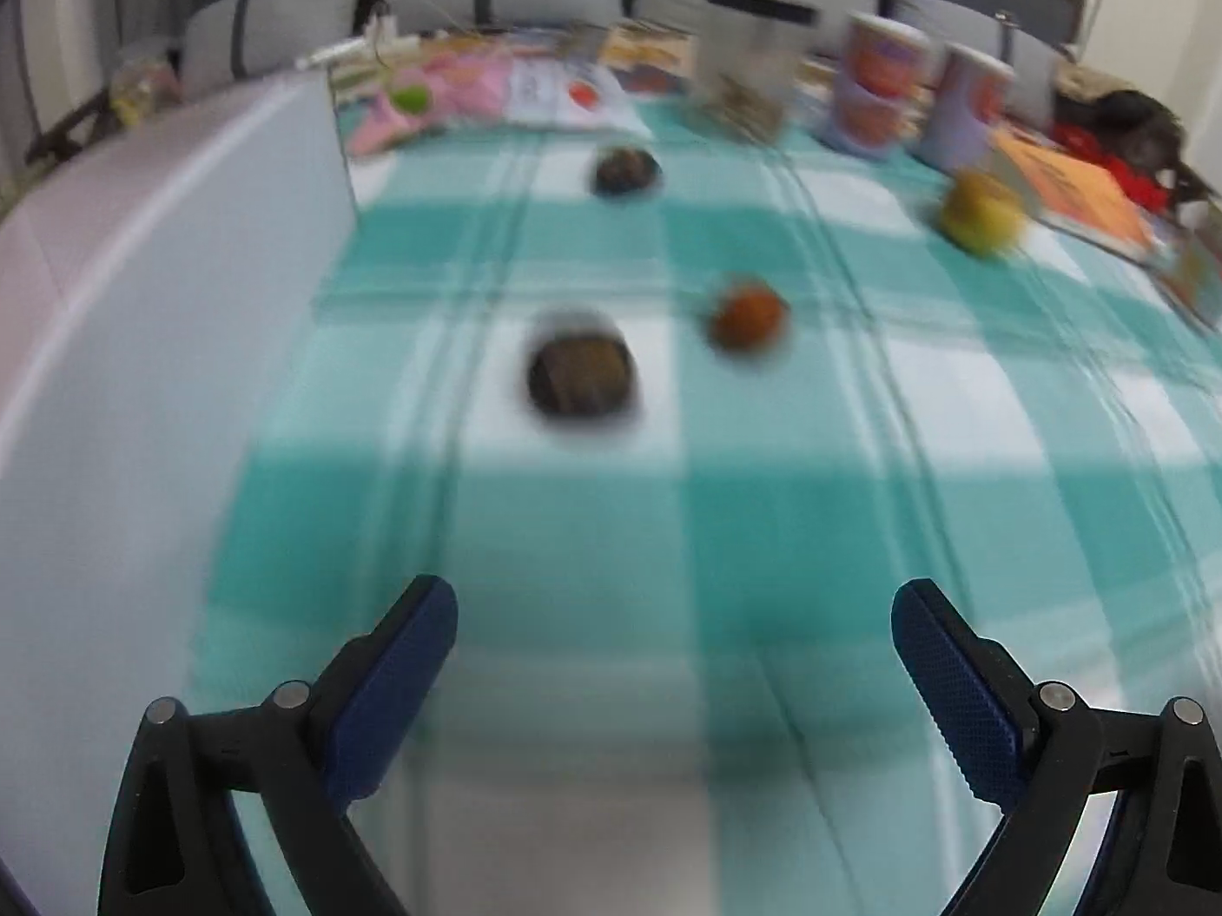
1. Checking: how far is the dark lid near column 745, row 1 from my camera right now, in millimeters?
280 mm
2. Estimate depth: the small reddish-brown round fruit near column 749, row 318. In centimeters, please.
20.2 cm
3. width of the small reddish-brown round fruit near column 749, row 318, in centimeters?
2.6 cm
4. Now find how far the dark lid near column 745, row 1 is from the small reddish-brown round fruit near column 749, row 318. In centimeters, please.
26.3 cm
